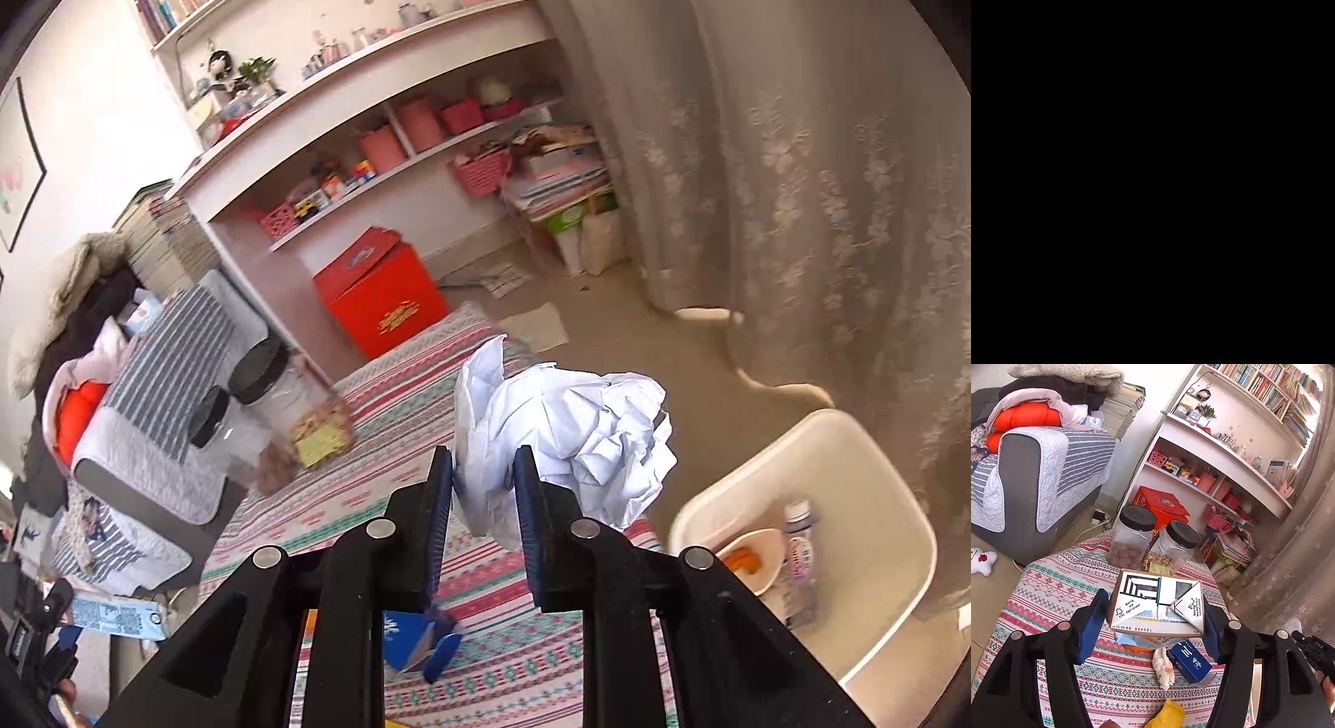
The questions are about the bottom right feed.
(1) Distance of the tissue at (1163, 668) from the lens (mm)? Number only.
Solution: 277
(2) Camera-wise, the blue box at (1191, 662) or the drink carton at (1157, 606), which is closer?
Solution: drink carton
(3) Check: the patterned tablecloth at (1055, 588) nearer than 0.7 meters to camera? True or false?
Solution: true
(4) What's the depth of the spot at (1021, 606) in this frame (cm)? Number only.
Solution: 25.0
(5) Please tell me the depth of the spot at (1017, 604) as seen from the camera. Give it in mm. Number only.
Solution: 250
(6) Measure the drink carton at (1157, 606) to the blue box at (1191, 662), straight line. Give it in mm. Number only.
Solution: 305
